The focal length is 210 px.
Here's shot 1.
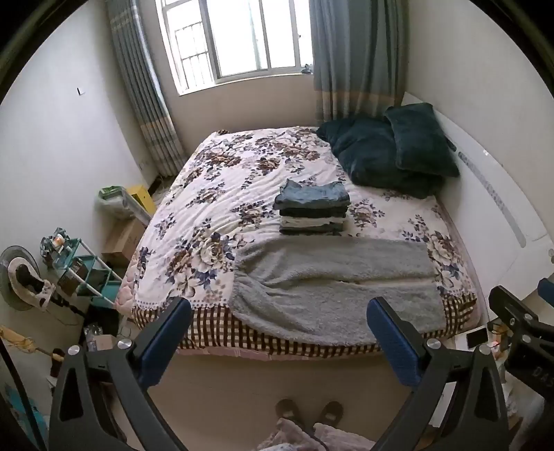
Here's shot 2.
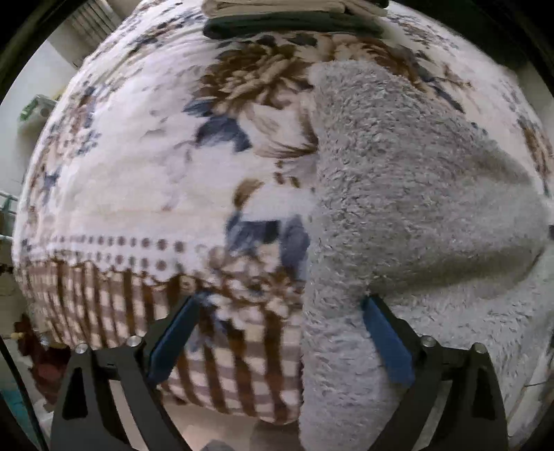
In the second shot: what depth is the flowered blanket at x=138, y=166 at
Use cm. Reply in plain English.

17.8 cm, roughly.

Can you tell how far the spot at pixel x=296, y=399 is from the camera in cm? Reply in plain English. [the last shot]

12.0 cm, roughly.

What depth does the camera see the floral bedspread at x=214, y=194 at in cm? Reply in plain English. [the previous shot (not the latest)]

The depth is 124.2 cm.

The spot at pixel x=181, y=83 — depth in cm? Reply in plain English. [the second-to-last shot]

It's about 169.9 cm away.

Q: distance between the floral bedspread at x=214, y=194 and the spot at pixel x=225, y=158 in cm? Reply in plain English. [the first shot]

Somewhere around 43.9 cm.

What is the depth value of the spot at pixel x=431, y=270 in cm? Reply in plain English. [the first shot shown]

75.6 cm, roughly.

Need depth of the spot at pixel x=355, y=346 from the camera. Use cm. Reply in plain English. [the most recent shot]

The spot at pixel x=355, y=346 sits about 9.5 cm away.

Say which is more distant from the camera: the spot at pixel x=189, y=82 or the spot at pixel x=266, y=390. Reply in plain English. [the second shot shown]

That would be the spot at pixel x=189, y=82.

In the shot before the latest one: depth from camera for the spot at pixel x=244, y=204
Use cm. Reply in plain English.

115.6 cm from the camera.

